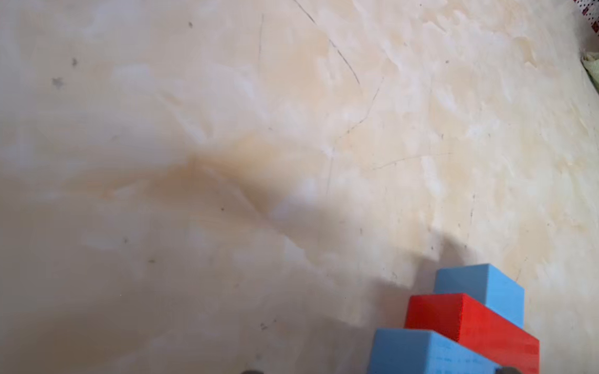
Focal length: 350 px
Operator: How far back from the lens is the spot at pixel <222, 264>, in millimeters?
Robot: Roughly 125 mm.
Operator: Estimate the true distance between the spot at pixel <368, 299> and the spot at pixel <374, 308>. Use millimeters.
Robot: Around 4 mm.
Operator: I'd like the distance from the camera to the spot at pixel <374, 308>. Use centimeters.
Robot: Approximately 15.0 cm.
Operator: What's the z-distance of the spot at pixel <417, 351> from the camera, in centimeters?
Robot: Depth: 12.3 cm.
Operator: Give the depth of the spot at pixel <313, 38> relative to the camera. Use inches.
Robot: 6.6 in.
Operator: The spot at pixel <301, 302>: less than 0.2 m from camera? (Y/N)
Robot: Y
